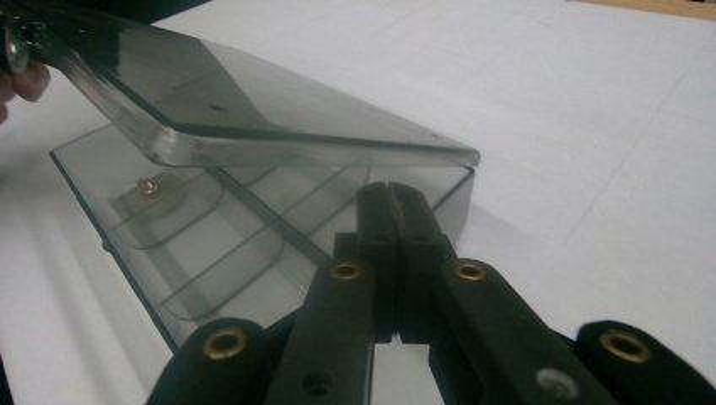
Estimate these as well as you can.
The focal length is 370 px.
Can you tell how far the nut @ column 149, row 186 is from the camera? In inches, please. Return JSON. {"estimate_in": 8.9}
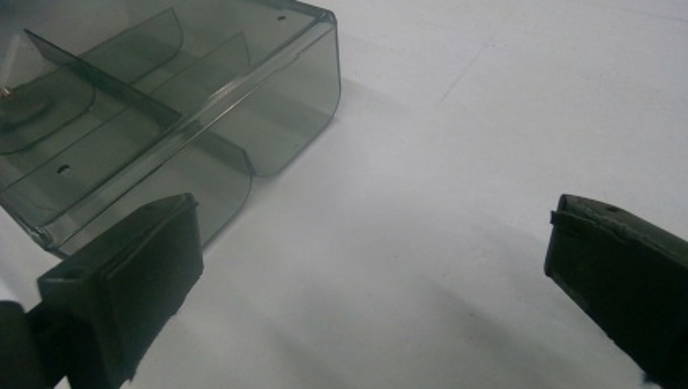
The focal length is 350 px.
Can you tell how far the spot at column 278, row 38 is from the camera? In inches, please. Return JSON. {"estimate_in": 6.5}
